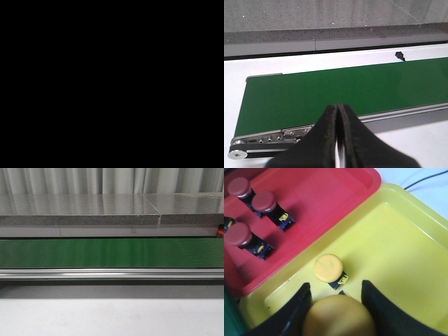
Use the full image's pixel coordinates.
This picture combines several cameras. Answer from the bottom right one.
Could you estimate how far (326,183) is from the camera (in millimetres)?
360

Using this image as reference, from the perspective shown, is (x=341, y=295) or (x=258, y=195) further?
(x=258, y=195)

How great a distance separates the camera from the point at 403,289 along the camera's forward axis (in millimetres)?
264

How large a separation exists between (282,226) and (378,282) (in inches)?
7.58

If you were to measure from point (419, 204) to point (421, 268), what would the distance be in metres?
0.102

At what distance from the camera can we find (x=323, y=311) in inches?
3.59

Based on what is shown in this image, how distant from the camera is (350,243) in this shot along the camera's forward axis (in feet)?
0.996

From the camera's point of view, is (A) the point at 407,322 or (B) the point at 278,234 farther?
(B) the point at 278,234

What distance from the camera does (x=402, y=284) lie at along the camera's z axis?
0.267 m

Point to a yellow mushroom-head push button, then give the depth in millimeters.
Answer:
(339, 316), 88 millimeters

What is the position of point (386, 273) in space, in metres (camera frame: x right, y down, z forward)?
(0.082, 0.041, 0.277)

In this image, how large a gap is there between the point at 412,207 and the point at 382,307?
9.91 inches

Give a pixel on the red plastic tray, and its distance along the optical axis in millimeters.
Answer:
(322, 199), 346 millimeters

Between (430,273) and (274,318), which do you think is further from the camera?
(430,273)

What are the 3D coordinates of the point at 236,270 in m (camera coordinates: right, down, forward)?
(-0.176, 0.039, 0.311)

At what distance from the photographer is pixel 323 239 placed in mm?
293

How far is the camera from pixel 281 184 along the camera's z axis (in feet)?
1.232

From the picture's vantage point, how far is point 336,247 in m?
0.304

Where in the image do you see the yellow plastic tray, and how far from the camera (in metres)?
(406, 248), 0.286 metres

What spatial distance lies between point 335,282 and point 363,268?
2.44 inches
